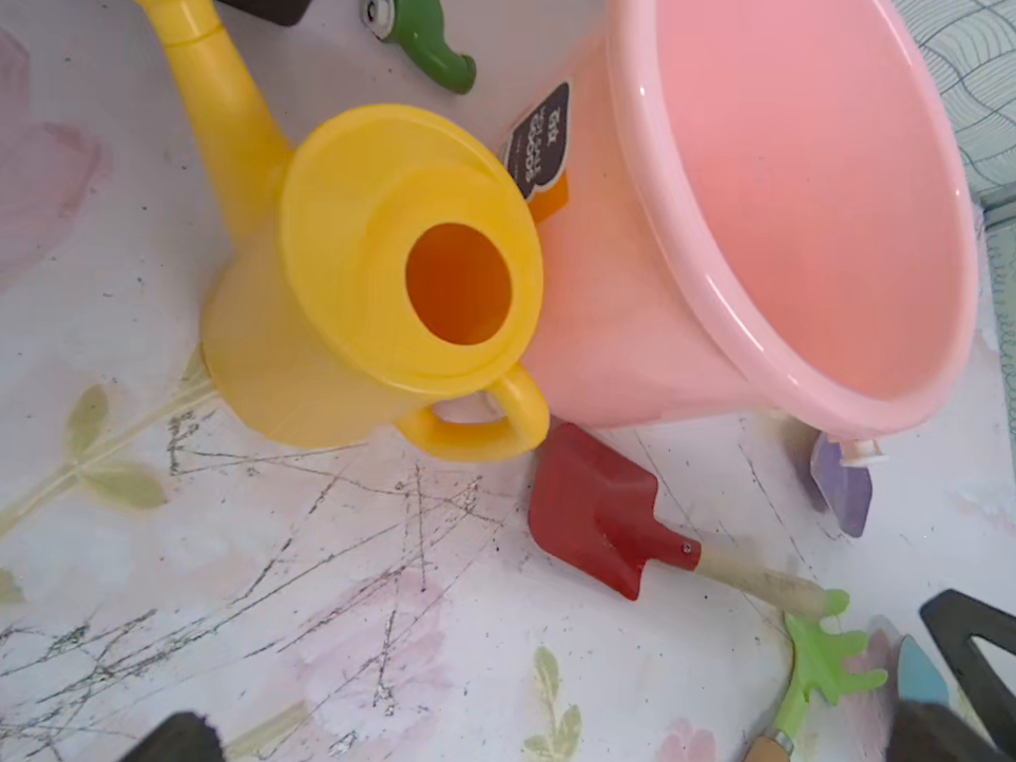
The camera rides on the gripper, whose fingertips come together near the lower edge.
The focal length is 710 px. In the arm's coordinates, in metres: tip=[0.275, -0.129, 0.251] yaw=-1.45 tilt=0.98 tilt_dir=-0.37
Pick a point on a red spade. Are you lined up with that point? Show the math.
Red spade: at (596, 524)
Where the gripper would land if lowered vertically: (209, 670)
Gap right in the image ≈ 0.185 m
Gap up in the image ≈ 0.063 m
Image right, in the arm's axes = (cos(yaw), sin(yaw)) = (cos(-1.45), sin(-1.45)) = (0.121, -0.993)
Image up, in the arm's axes = (-sin(yaw), cos(yaw)) = (0.993, 0.121)
Move = gap right × image right + gap up × image up = 0.185 × (0.121, -0.993) + 0.063 × (0.993, 0.121) = (0.085, -0.176) m
New position = tip + move = (0.275, -0.129) + (0.085, -0.176) = (0.360, -0.305) m
Distance to move = √(0.085² + (-0.176)²) = 0.195 m
Lined up (within 0.02 m)? 0.195 ≥ 0.02, so no
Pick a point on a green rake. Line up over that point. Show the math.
Green rake: at (818, 672)
Where the gripper would land if lowered vertically: (209, 670)
Gap right in the image ≈ 0.371 m
Gap up in the image ≈ -0.014 m
Image right, in the arm's axes = (cos(yaw), sin(yaw)) = (cos(-1.45), sin(-1.45)) = (0.121, -0.993)
Image up, in the arm's axes = (-sin(yaw), cos(yaw)) = (0.993, 0.121)
Move = gap right × image right + gap up × image up = 0.371 × (0.121, -0.993) + (-0.014) × (0.993, 0.121) = (0.031, -0.370) m
New position = tip + move = (0.275, -0.129) + (0.031, -0.370) = (0.306, -0.499) m
Distance to move = √(0.031² + (-0.370)²) = 0.371 m
Lined up before moving (within 0.02 m)? 0.371 ≥ 0.02, so no
